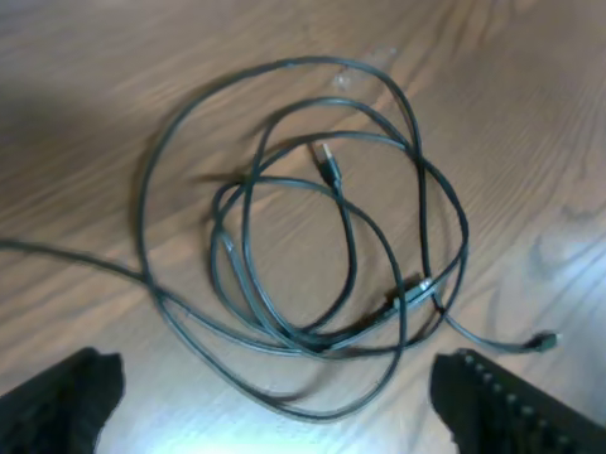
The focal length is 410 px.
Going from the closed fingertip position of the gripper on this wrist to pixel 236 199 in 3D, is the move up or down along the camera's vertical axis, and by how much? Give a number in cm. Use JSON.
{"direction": "up", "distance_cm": 5.3}

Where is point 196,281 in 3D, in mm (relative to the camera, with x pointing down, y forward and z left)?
(36, 267, 71)

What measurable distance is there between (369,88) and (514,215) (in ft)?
0.595

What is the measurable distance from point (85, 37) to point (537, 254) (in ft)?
1.376

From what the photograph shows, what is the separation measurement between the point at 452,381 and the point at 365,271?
0.222m

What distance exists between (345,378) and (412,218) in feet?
0.460

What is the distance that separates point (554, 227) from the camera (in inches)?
16.25

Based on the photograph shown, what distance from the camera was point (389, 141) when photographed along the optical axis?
35.2cm

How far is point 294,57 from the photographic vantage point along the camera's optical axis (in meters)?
0.335

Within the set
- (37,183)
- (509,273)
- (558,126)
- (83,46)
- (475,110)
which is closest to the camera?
(37,183)

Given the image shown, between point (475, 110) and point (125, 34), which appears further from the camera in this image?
point (475, 110)

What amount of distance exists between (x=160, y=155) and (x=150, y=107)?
0.036 meters

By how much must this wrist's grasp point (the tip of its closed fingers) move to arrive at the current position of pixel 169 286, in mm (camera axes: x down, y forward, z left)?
(5, 165, 79)

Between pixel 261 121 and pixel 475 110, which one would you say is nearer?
pixel 261 121

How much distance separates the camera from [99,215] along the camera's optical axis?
25.2 centimetres

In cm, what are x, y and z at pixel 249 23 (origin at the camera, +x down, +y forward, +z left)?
(-16.3, 32.5, 4.3)

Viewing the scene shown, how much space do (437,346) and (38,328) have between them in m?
0.281

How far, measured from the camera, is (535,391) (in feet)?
0.244

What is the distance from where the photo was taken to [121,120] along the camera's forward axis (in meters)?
0.269

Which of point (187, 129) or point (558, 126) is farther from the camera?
point (558, 126)

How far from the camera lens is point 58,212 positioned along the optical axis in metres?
0.243

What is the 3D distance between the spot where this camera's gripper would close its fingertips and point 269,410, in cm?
19.5

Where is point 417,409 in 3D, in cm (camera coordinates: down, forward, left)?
(13.7, 31.2, -8.5)

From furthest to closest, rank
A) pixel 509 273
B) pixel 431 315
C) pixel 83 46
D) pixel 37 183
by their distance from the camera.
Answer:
1. pixel 509 273
2. pixel 431 315
3. pixel 83 46
4. pixel 37 183

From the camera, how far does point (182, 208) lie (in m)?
0.274

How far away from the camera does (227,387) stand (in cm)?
26.1

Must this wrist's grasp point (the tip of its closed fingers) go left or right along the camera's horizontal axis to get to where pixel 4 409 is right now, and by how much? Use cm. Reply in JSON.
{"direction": "left", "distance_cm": 4.2}
